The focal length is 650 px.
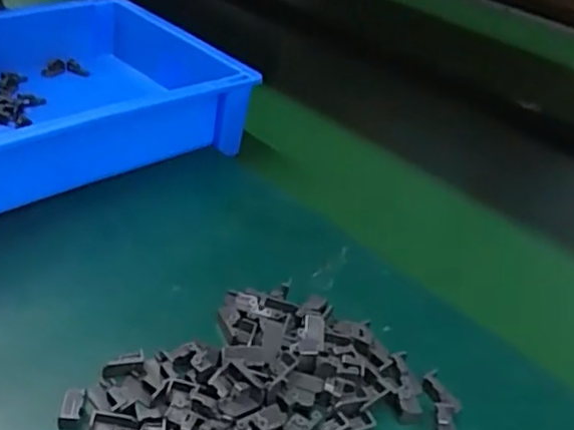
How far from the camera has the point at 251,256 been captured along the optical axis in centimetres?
43.0

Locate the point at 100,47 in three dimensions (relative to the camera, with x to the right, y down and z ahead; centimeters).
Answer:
(-17.1, -15.4, 58.3)

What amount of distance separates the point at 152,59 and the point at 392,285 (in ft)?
0.996

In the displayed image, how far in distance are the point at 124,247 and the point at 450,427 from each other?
0.707ft

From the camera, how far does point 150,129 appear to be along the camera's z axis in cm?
45.2

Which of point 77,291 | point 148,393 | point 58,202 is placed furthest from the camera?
point 58,202

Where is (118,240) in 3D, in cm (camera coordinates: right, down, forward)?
(-10.9, 1.6, 41.7)

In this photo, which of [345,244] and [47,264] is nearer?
[47,264]

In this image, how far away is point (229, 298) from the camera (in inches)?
15.20

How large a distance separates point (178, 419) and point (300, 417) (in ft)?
0.194

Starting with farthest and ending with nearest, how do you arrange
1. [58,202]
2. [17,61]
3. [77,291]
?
[17,61]
[58,202]
[77,291]

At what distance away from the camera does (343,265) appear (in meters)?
0.437

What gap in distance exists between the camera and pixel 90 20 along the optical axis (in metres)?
0.568

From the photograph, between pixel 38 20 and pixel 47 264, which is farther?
pixel 38 20

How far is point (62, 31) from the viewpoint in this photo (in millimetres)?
545

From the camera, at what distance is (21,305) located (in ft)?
1.215

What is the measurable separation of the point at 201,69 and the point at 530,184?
0.324 metres

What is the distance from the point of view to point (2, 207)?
400 millimetres

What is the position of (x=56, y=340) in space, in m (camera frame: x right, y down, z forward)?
(-0.130, 0.072, 0.359)

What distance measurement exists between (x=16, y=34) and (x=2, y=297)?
0.815ft

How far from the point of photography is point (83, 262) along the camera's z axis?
399 mm

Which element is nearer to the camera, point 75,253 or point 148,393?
point 148,393

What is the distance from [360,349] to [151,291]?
12.7cm
